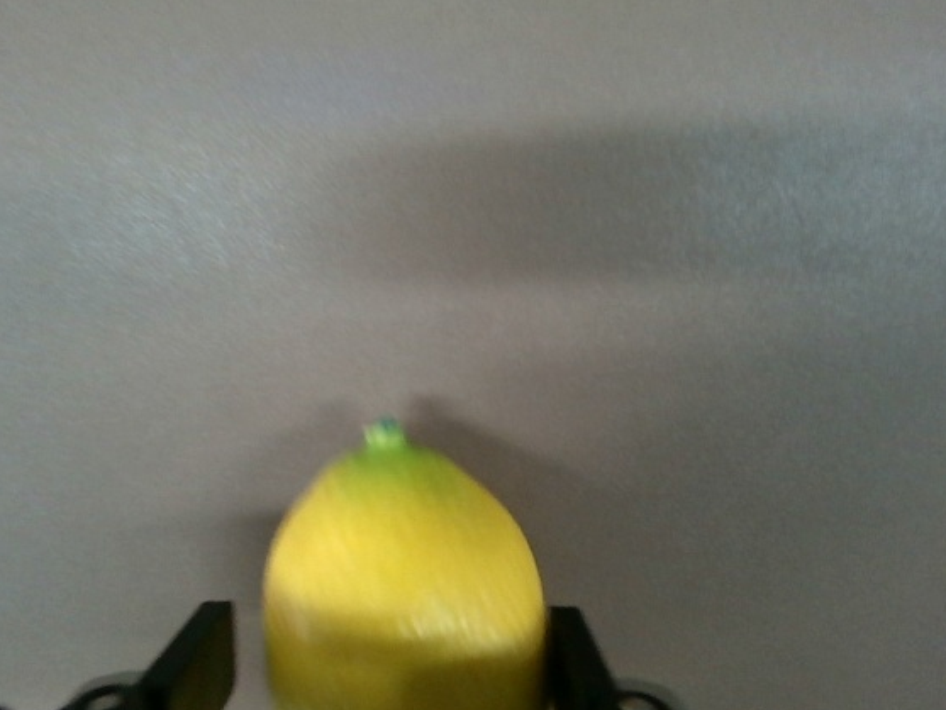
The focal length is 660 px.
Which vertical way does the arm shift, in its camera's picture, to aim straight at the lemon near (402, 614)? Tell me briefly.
Shift up.
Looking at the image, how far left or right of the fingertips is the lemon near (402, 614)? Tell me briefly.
Should be 5 millimeters to the right.
